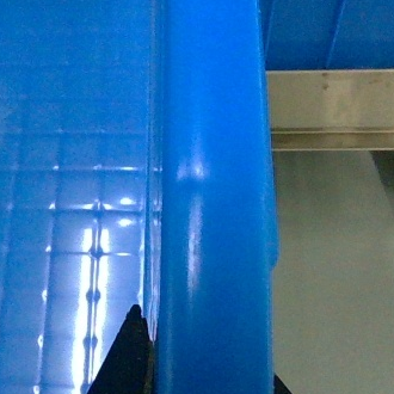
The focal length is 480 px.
The distance from the camera to the surface at x=58, y=259 comes out to 227 mm.
In camera coordinates, the surface at x=40, y=15 has a depth of 272 mm.
The Euclidean distance from the surface at x=258, y=246 to the surface at x=253, y=305 measures 9 mm.
The straight-line distance between the rail at x=393, y=110 and the surface at x=40, y=15 is 427 mm.
In camera coordinates, the rail at x=393, y=110 has a depth of 566 mm.
Along the camera's viewing axis, the surface at x=254, y=87 is 80 mm out.
